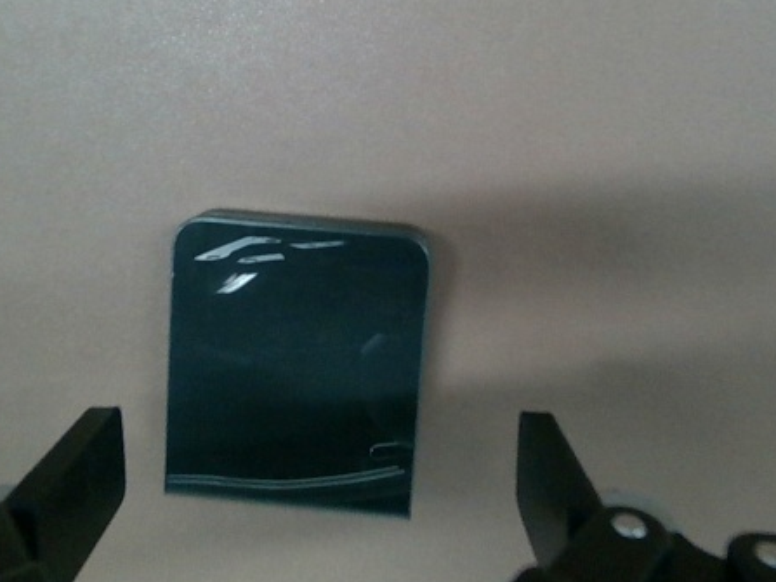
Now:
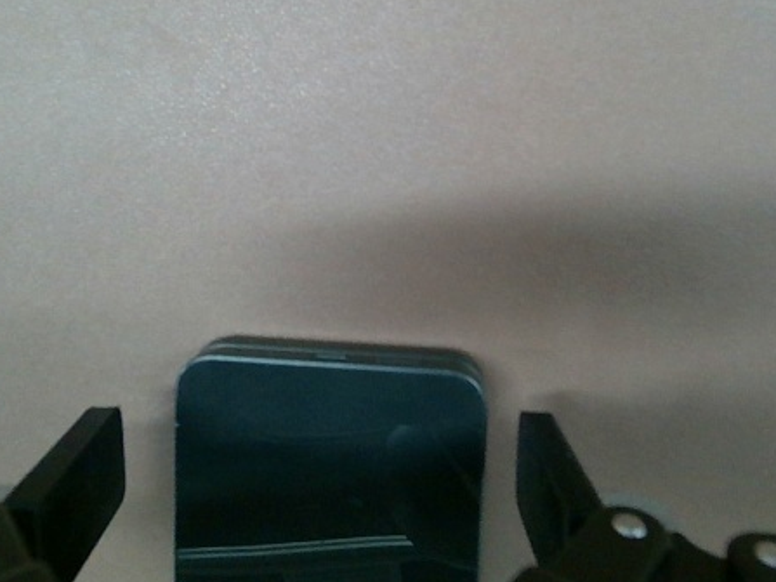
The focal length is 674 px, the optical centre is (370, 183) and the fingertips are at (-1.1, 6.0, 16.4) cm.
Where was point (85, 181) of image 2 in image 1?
[95, 72]
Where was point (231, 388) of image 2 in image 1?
[220, 246]
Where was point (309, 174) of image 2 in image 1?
[292, 74]
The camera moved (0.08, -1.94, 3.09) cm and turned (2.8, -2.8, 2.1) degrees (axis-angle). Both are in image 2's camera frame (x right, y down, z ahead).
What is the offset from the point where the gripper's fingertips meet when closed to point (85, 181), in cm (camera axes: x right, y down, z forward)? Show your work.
Match in image 1: (95, 72)
Lens distortion: small
With the camera's turn undone = (95, 72) rotated by (-2.8, 2.8, -2.1) degrees = (131, 117)
Shift in y = 117 - 181 = -64 px
Pixels from centre = 117 - 183 = -66 px
Depth = (focal length * move down - pixels from centre * move ahead) / shift = (674 * (-1.94) - (-66) * 3.09) / (-64) = (-1307.56 - (-203.94)) / (-64) = -1103.62 / (-64) = 17.2 cm
Right of the camera = (x - centre x) * depth / focal length = (85 - 370) * 17.2 / 674 = -7.3 cm
Down from the camera = (y - centre y) * depth / focal length = (181 - 183) * 17.2 / 674 = -0.1 cm
From the fingertips = (right, down, depth) - fingertips = (-7.3, -0.1, 17.2) - (-1.1, 6.0, 16.4) = (-6.2, -6.1, 0.8) cm
Between the fingers? no
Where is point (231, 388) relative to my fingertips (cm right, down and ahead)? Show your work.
Match in image 1: (220, 246)
Lens distortion: small
With the camera's turn undone = (220, 246) rotated by (-2.8, 2.8, -2.1) degrees = (256, 283)
Shift in y = 283 - 388 = -105 px
Pixels from centre = 283 - 183 = 100 px
Depth = (focal length * move down - pixels from centre * move ahead) / shift = (674 * (-1.94) - 100 * 3.09) / (-105) = (-1307.56 - 309) / (-105) = -1616.56 / (-105) = 15.4 cm
Right of the camera = (x - centre x) * depth / focal length = (231 - 370) * 15.4 / 674 = -3.2 cm
Down from the camera = (y - centre y) * depth / focal length = (388 - 183) * 15.4 / 674 = 4.7 cm
From the fingertips = (right, down, depth) - fingertips = (-3.2, 4.7, 15.4) - (-1.1, 6.0, 16.4) = (-2.1, -1.3, -1.0) cm
Between the fingers? maybe
